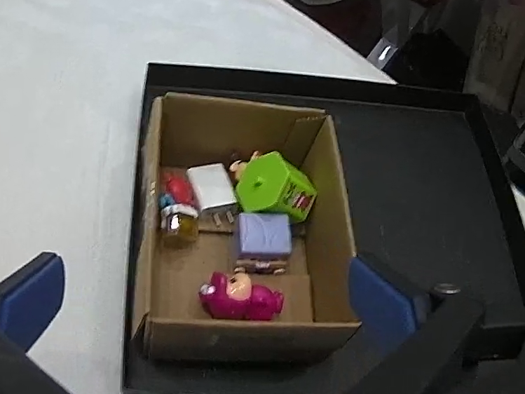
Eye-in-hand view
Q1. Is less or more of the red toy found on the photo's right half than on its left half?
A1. less

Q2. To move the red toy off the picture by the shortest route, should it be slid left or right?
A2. left

